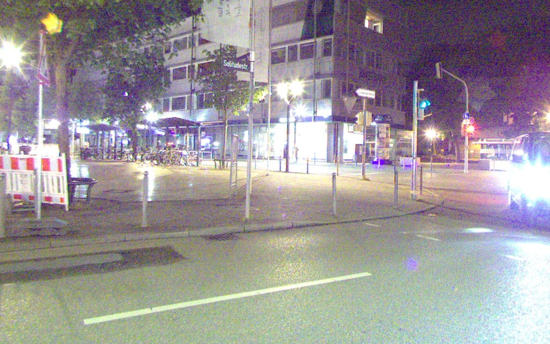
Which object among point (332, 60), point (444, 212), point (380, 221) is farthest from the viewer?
point (332, 60)

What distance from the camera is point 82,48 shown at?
10012 mm

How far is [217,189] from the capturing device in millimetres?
12588

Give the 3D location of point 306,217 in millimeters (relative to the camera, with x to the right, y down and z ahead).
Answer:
(648, 866, 8927)

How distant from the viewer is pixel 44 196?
8.97 meters

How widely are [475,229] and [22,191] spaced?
29.1 ft

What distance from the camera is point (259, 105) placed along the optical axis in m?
42.8

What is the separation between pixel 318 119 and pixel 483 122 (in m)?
18.0

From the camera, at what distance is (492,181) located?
19.5 m

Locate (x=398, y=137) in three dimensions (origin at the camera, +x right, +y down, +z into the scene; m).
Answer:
(13.93, -3.70, 48.97)

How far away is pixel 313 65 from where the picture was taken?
3846 cm

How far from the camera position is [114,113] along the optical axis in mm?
30381

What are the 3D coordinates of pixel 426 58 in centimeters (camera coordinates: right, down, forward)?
(2546, -1844, 7240)

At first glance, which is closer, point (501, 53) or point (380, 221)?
point (380, 221)

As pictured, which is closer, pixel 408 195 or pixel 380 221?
pixel 380 221

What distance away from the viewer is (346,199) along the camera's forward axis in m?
11.7

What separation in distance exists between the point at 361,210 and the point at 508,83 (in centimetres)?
4216

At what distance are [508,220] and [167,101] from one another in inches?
2171

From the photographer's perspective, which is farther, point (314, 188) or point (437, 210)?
point (314, 188)

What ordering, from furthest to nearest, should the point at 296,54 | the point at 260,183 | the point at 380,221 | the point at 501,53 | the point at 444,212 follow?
the point at 501,53 > the point at 296,54 > the point at 260,183 > the point at 444,212 > the point at 380,221

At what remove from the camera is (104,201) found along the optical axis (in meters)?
9.79

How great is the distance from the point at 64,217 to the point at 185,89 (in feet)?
153

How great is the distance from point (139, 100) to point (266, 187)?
62.9 feet
